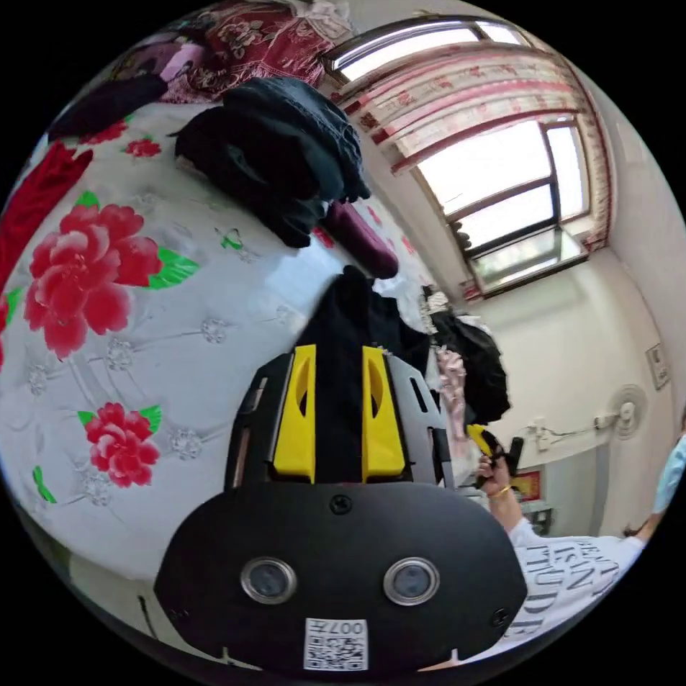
**Question:** How far into the scene is the spot at pixel x=289, y=329, counting from the camera?
**Answer:** 341 mm

**Question:** What's the camera depth reading for the spot at pixel x=398, y=203?
**Answer:** 1680 mm

**Question:** distance from camera to the spot at pixel x=507, y=440?
**Answer:** 1678 mm

